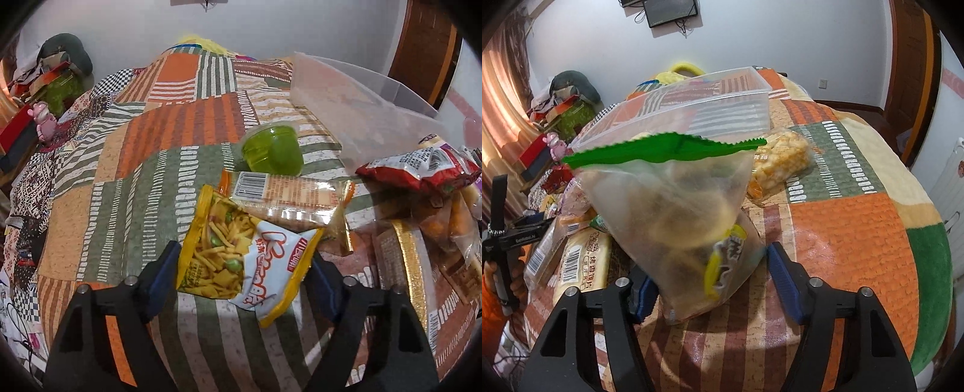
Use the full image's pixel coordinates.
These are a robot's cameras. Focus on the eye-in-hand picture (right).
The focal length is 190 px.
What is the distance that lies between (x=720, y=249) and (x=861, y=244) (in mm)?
100

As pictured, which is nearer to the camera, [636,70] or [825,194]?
[825,194]

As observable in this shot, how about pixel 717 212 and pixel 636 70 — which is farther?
pixel 636 70

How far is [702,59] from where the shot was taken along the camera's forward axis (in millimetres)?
1197

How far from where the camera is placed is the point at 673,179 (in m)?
0.063

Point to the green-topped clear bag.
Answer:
[677, 205]

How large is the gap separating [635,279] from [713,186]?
0.187 feet

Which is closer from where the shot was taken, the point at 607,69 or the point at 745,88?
the point at 745,88

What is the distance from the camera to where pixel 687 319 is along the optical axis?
0.081 m

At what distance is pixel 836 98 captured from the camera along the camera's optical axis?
4.506 feet

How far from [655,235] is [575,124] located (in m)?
1.780

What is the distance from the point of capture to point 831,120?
0.194 metres

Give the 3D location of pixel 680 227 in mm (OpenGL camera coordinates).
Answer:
(-15, -10, -71)

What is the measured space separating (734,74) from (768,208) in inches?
9.33

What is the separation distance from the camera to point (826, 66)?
1.132 m

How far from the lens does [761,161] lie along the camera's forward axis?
142 millimetres

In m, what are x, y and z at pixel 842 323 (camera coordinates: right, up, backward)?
(0.074, -0.072, -0.072)

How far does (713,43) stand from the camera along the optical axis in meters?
1.090
